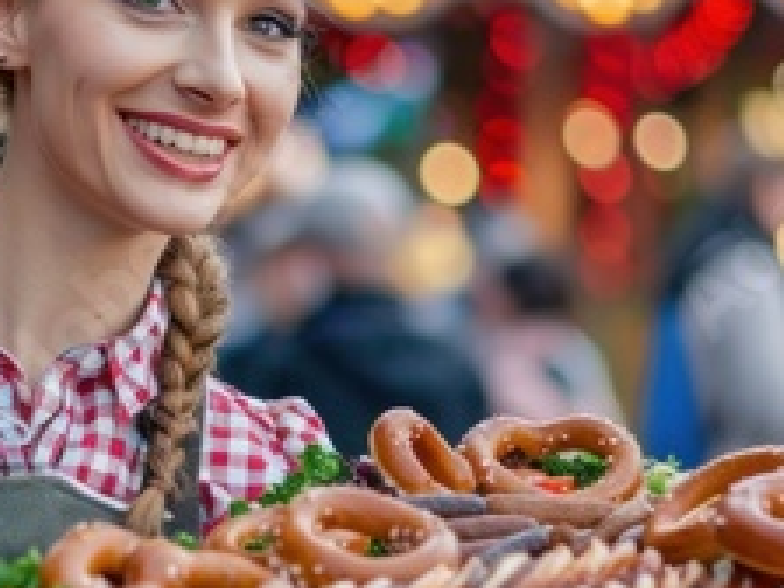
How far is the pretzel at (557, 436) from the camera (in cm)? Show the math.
Edge pixels: (461, 448), (643, 462)
Actual size ~ 16.8 cm
Apparent size = sqrt((643 - 461)**2 + (462 - 448)**2) = 183 px
Focal length ~ 2840 px
Distance = focal length * actual size / apparent size = 2840 * 16.8 / 183 = 260.7 cm
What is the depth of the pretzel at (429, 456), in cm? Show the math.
Edge pixels: (388, 409), (470, 493)
Actual size ~ 10.2 cm
Apparent size = sqrt((470 - 388)**2 + (493 - 409)**2) = 117 px
Distance = focal length * actual size / apparent size = 2840 * 10.2 / 117 = 247.6 cm
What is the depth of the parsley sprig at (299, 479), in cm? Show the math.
Edge pixels: (229, 509), (351, 467)
Actual size ~ 11.3 cm
Apparent size = sqrt((351 - 229)**2 + (509 - 467)**2) = 129 px
Distance = focal length * actual size / apparent size = 2840 * 11.3 / 129 = 248.8 cm
